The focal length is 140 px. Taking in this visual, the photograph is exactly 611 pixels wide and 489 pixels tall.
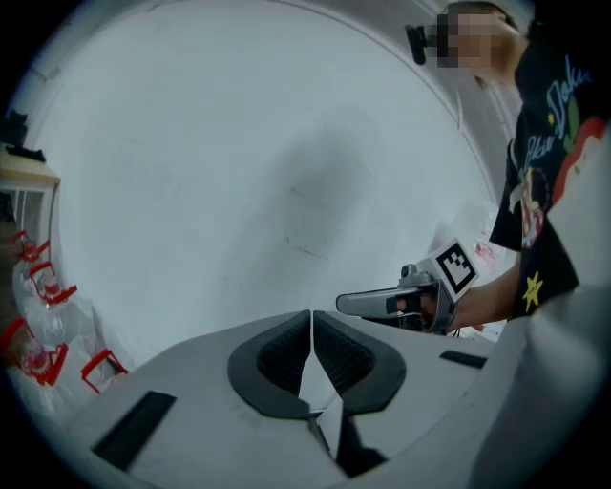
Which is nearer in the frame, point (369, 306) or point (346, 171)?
point (369, 306)

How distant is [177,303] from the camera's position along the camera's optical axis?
0.299 meters

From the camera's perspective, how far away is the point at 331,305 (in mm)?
434

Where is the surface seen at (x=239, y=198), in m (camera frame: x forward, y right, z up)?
(0.319, -0.162, 0.108)

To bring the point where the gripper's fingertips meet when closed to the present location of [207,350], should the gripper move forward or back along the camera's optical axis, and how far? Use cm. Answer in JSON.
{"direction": "back", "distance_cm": 5.9}

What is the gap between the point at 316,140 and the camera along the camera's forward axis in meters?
0.348

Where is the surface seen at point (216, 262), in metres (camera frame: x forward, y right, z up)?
(0.323, -0.224, -0.047)

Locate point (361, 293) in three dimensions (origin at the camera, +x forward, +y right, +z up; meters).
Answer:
(0.166, 0.068, -0.062)

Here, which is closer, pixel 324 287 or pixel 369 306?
pixel 369 306

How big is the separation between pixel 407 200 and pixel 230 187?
0.565 meters

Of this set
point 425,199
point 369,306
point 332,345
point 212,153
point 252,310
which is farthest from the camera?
point 425,199

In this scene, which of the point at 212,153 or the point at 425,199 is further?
the point at 425,199

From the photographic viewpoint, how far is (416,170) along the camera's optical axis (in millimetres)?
450

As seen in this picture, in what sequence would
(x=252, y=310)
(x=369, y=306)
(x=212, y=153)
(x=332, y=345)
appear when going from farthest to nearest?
1. (x=252, y=310)
2. (x=212, y=153)
3. (x=369, y=306)
4. (x=332, y=345)

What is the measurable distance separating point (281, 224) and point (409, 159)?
53.5 centimetres

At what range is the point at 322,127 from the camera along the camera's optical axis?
347mm

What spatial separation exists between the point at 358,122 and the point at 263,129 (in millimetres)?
303

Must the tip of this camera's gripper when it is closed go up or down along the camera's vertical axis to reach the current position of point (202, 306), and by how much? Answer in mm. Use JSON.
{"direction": "down", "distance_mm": 117}

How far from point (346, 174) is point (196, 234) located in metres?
0.427

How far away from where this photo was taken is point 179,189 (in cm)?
27.3

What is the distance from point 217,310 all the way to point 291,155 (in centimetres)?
46.2

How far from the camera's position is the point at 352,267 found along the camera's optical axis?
1.407 ft

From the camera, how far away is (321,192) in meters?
0.369

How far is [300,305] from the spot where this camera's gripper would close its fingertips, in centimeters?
32.2

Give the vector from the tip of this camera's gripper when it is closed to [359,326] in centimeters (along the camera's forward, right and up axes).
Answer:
(-3.0, 2.5, 0.2)

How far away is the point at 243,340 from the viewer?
0.208 feet

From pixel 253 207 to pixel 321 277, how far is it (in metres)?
0.263
